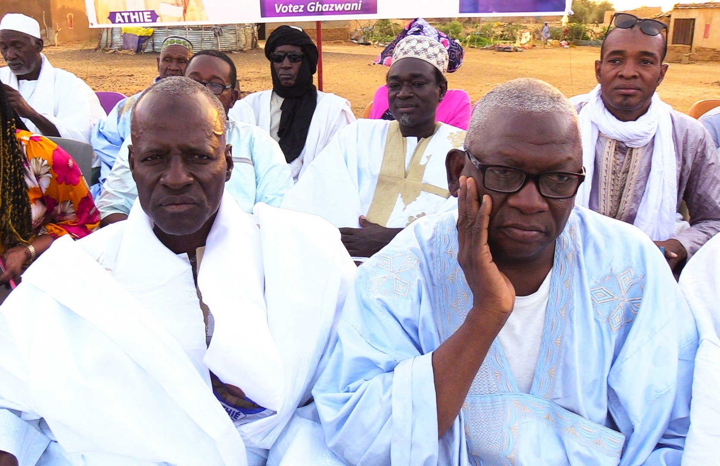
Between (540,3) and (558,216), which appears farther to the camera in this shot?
(540,3)

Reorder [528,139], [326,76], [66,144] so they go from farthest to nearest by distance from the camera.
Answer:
[326,76] > [66,144] > [528,139]

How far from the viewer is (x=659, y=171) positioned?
11.0ft

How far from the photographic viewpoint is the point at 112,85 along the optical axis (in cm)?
1603

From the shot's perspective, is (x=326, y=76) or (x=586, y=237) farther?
(x=326, y=76)

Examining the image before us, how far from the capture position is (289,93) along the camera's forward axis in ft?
17.2

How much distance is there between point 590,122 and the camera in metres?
3.54

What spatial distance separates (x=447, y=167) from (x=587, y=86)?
15391 mm

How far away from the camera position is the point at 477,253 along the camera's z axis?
65.6 inches

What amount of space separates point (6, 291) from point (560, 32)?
27447mm

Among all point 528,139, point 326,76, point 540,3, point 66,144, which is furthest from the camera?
point 326,76

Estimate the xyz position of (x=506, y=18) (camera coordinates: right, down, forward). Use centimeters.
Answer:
(129, -188, 545)

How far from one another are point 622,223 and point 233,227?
1.26 m

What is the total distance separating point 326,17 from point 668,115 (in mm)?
3100

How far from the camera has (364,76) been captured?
58.3ft

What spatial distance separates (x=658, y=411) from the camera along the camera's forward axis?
5.68 feet

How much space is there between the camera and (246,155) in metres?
3.99

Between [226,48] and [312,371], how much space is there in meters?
20.1

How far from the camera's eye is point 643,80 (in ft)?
11.1

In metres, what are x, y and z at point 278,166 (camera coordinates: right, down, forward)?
(-0.53, -0.43, 4.02)

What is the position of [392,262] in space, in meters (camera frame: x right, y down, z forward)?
(0.10, 0.09, 1.87)

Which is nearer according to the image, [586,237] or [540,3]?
[586,237]

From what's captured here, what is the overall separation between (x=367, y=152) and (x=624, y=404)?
2338 mm
